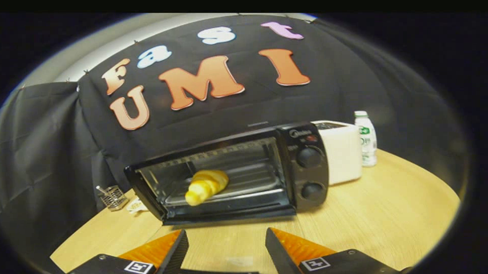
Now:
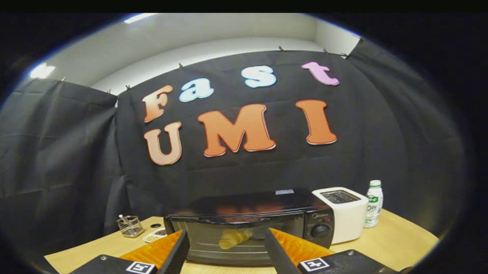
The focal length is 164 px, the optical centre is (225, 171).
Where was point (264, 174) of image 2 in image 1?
[236, 118]
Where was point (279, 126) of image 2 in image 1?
[245, 72]
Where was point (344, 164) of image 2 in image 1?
[321, 103]
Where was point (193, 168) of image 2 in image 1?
[165, 124]
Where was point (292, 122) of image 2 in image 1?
[258, 68]
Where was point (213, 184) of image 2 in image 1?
[186, 137]
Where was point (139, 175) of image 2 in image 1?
[115, 146]
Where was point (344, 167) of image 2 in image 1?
[322, 106]
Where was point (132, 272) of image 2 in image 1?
on the gripper
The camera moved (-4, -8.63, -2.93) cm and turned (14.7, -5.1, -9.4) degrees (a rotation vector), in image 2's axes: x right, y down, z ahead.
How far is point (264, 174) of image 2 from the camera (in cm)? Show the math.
Same point in image 1: (236, 118)
Lens distortion: too large to triangulate
Depth by eye ≈ 76.8 cm
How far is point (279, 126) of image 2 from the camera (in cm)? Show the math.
Same point in image 1: (245, 72)
Lens distortion: too large to triangulate
Depth by eye ≈ 72.3 cm
